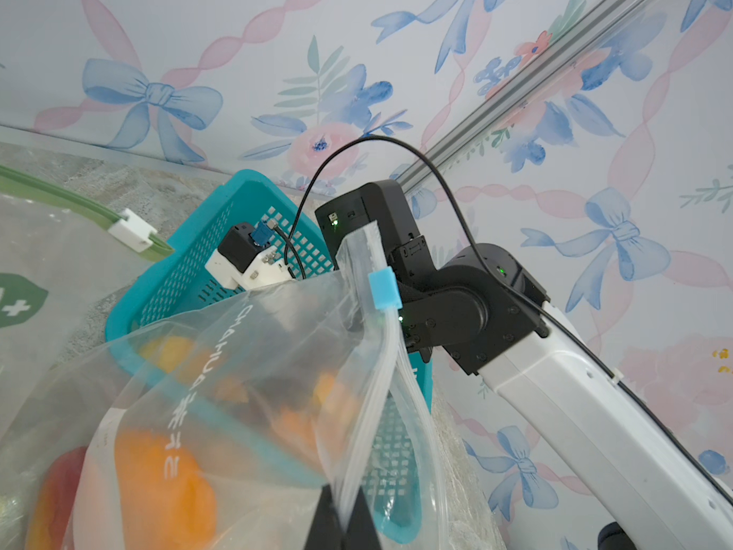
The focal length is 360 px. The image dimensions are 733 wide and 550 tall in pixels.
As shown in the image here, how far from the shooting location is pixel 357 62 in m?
0.48

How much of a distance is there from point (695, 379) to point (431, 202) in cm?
49.9

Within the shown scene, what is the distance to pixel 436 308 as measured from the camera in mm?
247

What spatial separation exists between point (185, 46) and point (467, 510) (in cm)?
73.4

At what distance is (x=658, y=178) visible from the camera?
0.56 metres

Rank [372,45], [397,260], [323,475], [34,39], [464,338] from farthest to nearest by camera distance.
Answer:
[372,45]
[34,39]
[397,260]
[464,338]
[323,475]

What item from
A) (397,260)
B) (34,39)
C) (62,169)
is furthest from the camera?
(62,169)

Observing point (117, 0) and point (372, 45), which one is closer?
point (117, 0)

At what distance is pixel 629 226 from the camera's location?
0.58 m

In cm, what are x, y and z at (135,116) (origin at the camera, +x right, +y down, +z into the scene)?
(-27.1, -17.3, 40.9)

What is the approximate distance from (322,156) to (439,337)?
45.0 centimetres

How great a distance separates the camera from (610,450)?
237mm

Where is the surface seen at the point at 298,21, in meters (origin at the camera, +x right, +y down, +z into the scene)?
(-0.077, -0.259, 0.402)

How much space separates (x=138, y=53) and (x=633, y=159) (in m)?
0.67

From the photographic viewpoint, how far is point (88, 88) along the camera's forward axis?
361 mm

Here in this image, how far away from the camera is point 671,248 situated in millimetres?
553

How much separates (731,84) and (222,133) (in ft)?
2.24

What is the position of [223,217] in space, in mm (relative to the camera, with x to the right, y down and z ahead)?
(-158, -58, 385)

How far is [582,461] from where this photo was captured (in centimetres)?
24.7

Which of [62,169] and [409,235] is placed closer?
[409,235]

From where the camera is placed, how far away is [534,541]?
65.6 cm

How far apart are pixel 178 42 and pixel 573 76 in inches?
23.44
